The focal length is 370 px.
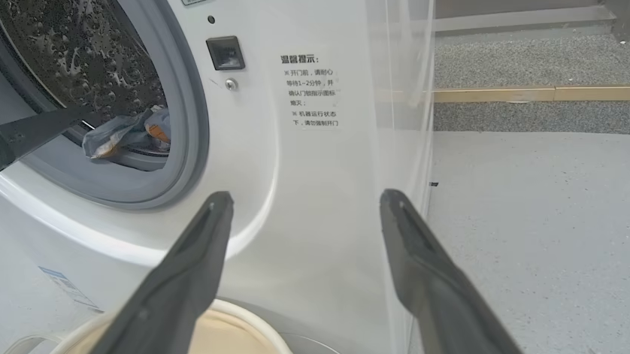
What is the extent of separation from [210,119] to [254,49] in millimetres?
78

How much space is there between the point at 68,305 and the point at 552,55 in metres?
1.210

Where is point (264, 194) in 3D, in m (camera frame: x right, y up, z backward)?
(-0.043, -0.014, -0.311)

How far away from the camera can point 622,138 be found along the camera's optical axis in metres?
0.798

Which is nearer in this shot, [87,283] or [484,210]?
[87,283]

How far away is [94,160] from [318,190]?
0.326 m

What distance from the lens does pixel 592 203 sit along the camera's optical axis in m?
0.688

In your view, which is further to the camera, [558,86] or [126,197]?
[558,86]

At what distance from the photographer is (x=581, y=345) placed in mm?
518

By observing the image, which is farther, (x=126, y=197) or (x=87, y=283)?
(x=87, y=283)

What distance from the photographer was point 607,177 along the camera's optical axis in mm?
727

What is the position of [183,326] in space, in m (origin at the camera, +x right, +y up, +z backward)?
(-0.026, -0.029, -0.074)

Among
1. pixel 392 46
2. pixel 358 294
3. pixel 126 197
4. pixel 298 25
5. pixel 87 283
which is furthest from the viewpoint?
pixel 87 283

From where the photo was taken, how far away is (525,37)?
3.095ft

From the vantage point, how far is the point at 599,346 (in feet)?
1.679

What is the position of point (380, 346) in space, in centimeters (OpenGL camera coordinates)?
(6.5, -17.1, -38.8)

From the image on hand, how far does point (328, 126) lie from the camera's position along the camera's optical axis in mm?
225

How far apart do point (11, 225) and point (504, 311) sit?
73.3cm

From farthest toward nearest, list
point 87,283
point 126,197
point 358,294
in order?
point 87,283, point 126,197, point 358,294

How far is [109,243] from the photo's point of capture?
18.09 inches

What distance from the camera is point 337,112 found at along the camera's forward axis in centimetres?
21.6

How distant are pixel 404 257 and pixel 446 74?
2.950 feet

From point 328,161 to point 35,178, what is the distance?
39.7 centimetres
